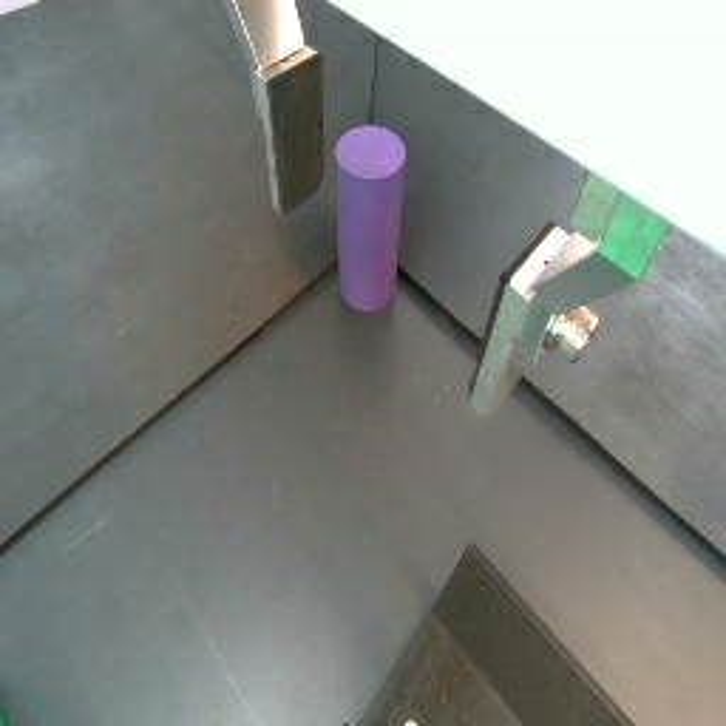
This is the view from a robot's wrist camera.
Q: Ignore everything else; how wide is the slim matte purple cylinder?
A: 4.4 cm
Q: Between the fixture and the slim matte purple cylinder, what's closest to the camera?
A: the fixture
